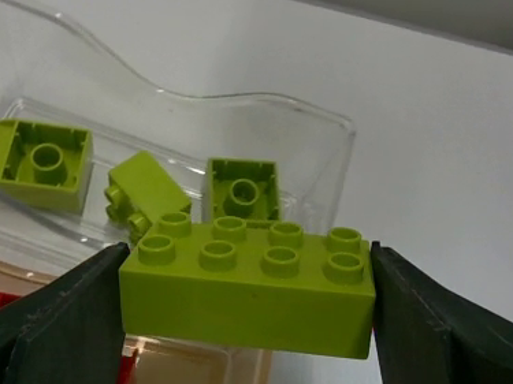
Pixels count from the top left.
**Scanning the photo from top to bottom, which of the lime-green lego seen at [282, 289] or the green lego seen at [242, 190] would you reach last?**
the lime-green lego

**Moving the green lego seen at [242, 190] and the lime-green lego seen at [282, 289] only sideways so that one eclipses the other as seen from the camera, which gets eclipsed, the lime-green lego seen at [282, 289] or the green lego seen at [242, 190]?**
the green lego

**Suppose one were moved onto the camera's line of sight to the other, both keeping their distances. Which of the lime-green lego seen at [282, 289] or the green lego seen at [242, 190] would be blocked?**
the green lego

